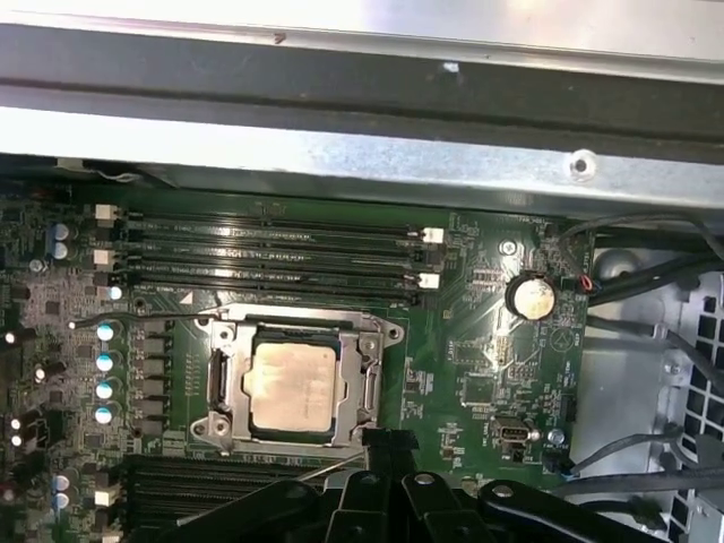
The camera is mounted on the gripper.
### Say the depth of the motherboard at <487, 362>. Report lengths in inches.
Roughly 9.0 in.

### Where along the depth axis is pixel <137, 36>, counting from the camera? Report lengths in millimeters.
Maybe 66 mm.

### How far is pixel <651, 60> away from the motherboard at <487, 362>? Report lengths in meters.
Close to 0.185 m.

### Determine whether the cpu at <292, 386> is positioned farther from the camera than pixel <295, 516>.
Yes

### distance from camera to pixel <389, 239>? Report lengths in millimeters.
Maybe 219 mm.

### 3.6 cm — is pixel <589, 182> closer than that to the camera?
No

